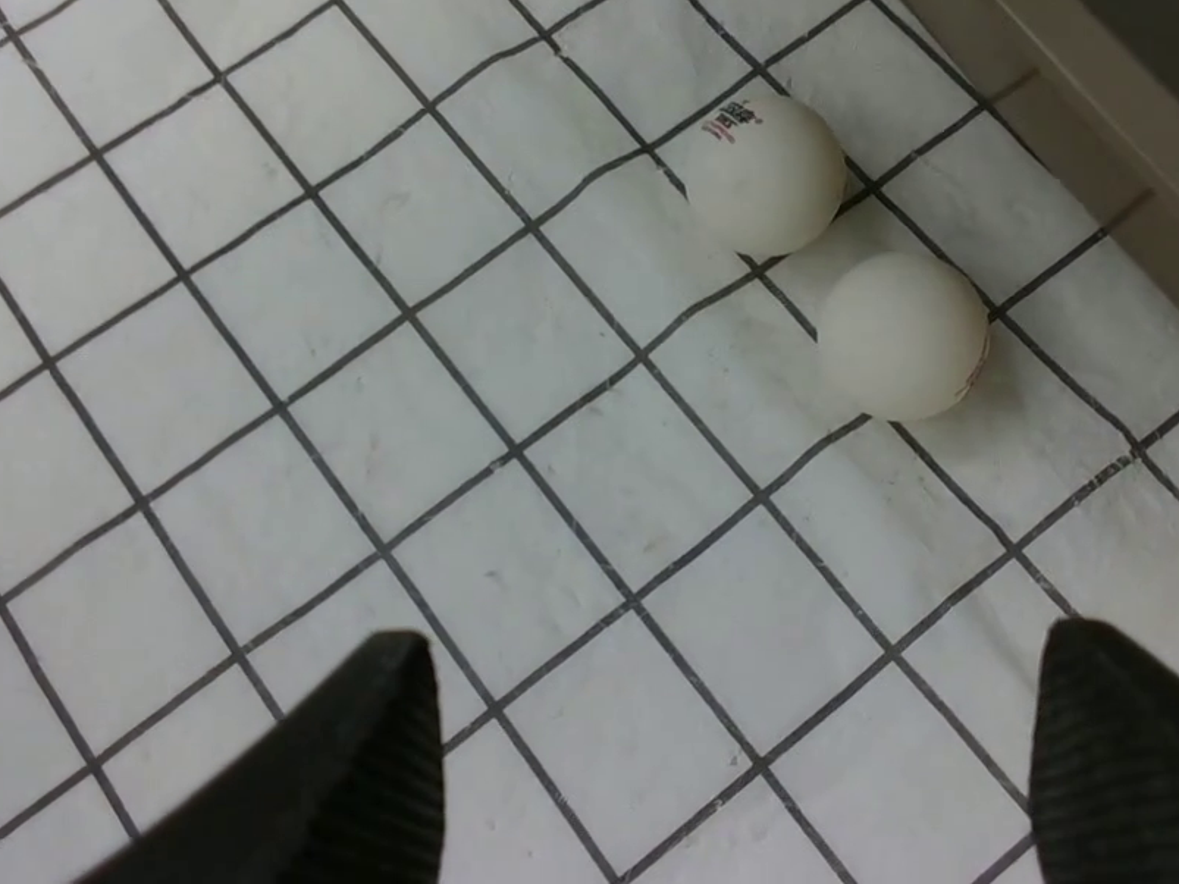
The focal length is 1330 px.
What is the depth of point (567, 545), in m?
0.320
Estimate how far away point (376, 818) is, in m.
0.099
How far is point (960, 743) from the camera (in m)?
0.297
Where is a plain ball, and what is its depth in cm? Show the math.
Position in the image: (905, 313)
Edge pixels: (839, 284), (969, 388)
Apparent size = √((969 - 839)² + (388 - 284)²) = 166 px
Physical size ≈ 3.9 cm
Depth = focal length · physical size / apparent size = 1330 · 3.9 / 166 = 31.2 cm
